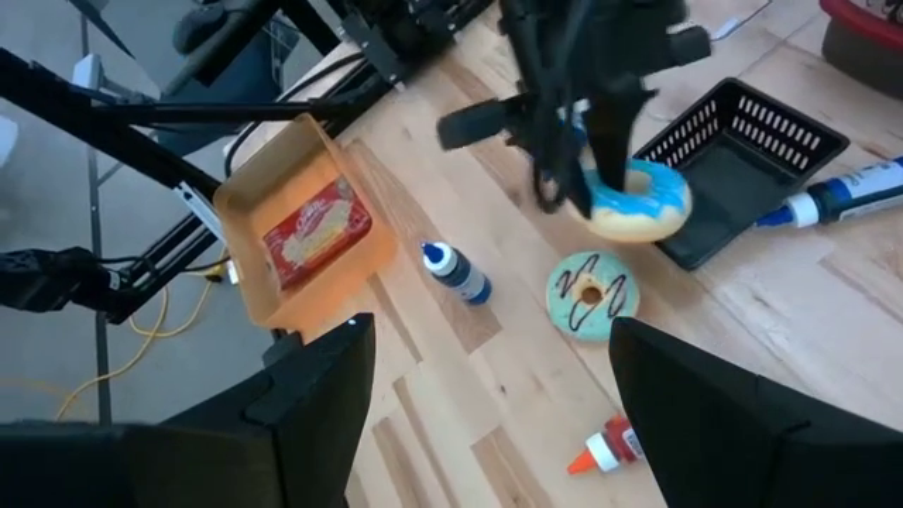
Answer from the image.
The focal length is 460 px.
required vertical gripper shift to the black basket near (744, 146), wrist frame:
0.4 cm up
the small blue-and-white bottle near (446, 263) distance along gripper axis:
28.1 cm
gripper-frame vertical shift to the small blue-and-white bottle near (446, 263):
9.2 cm down
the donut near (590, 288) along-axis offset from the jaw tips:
28.5 cm
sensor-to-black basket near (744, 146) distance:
42.2 cm
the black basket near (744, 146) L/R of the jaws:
Right
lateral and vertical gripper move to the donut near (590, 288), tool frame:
11.5 cm right, 11.8 cm down
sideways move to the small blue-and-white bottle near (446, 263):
1.6 cm left
